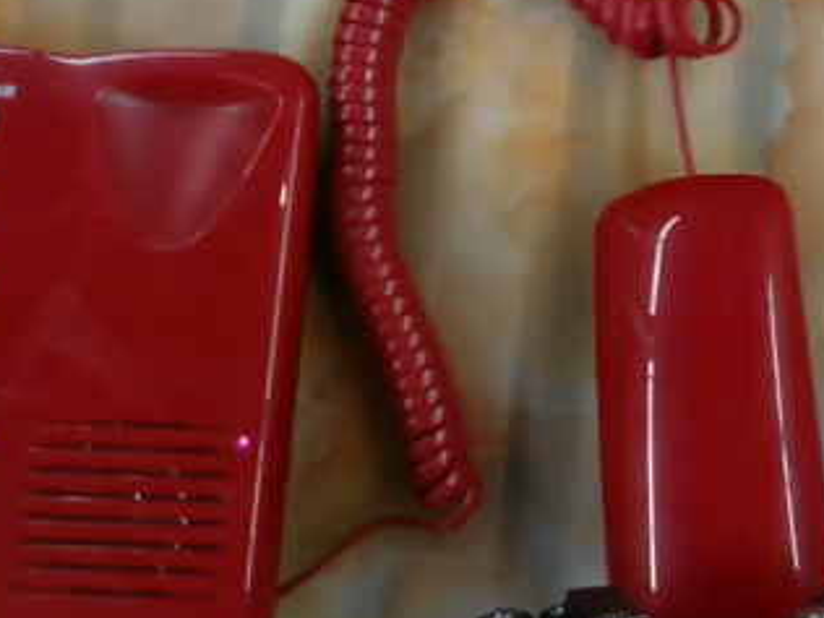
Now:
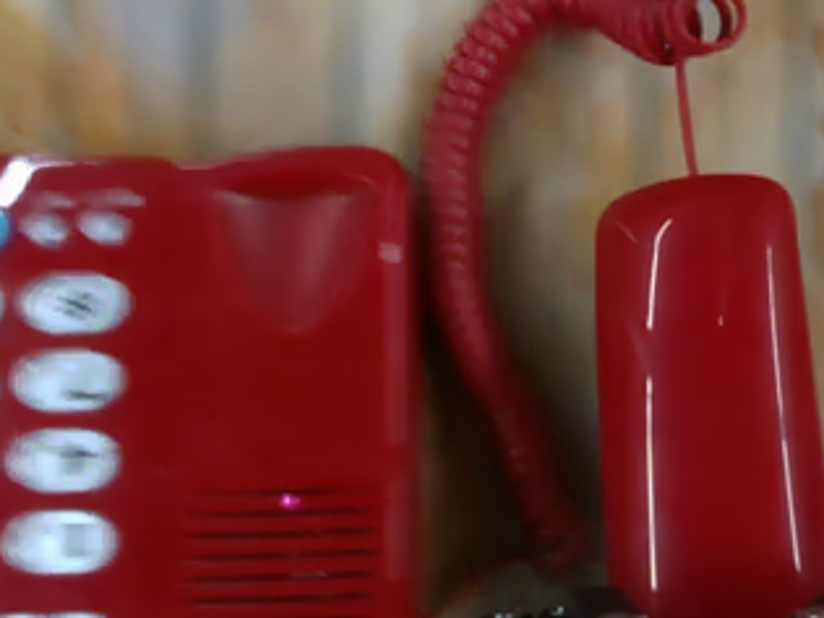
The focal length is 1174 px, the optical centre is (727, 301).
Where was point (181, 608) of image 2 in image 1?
[15, 550]
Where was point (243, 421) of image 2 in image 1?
[104, 345]
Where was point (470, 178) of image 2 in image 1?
[388, 98]
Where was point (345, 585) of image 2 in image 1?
[203, 537]
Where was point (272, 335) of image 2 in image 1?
[145, 252]
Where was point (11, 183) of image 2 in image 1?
out of view
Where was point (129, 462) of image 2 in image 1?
out of view
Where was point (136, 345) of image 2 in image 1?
out of view
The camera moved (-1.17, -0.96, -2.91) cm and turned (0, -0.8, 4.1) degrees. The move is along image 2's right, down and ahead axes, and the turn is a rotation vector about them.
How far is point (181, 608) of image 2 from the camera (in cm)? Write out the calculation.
Same point in image 1: (15, 550)
Lens distortion: small
Corrected for the turn = (15, 550) rotated by (0, 0.8, -4.1) degrees = (57, 597)
Parallax in x = 57 - 181 = -124 px
Pixels from centre = 57 - 727 = -670 px
Depth = (focal length * move right - pixels from centre * move ahead) / parallax = (1174 * (-1.17) - (-670) * (-2.91)) / (-124) = (-1373.58 - 1949.7) / (-124) = -3323.28 / (-124) = 26.8 cm
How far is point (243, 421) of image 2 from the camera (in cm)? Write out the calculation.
Same point in image 1: (104, 345)
Lens distortion: small
Corrected for the turn = (104, 345) rotated by (0, 0.8, -4.1) degrees = (130, 388)
Parallax in x = 130 - 243 = -113 px
Pixels from centre = 130 - 727 = -597 px
Depth = (focal length * move right - pixels from centre * move ahead) / parallax = (1174 * (-1.17) - (-597) * (-2.91)) / (-113) = (-1373.58 - 1737.27) / (-113) = -3110.85 / (-113) = 27.5 cm
